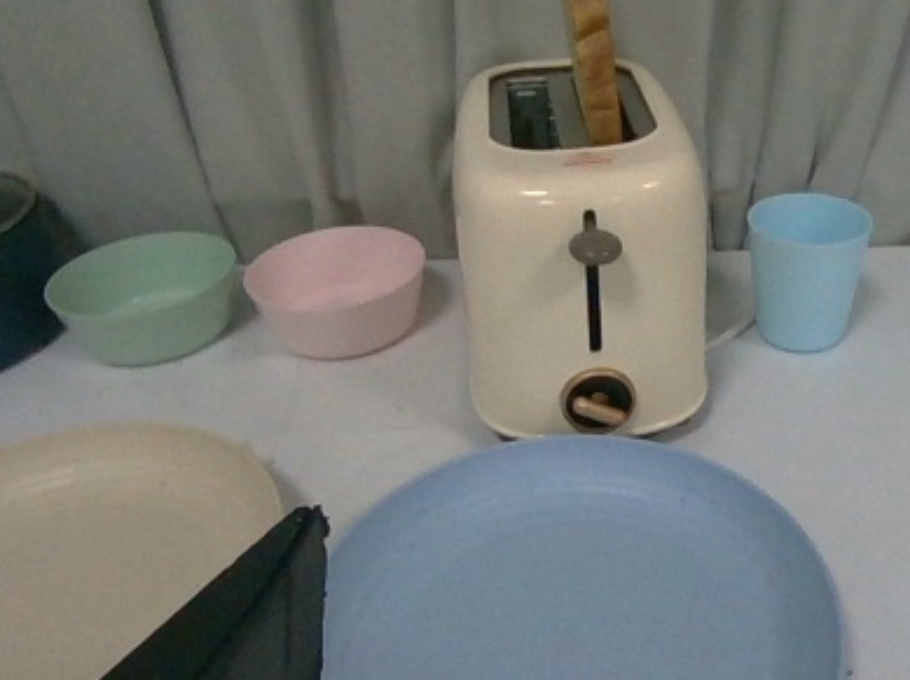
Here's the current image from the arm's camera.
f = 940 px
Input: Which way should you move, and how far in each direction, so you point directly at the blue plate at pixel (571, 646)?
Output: left by 1.8 centimeters / down by 25.9 centimeters
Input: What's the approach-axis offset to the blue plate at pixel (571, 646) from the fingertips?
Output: 19.7 centimeters
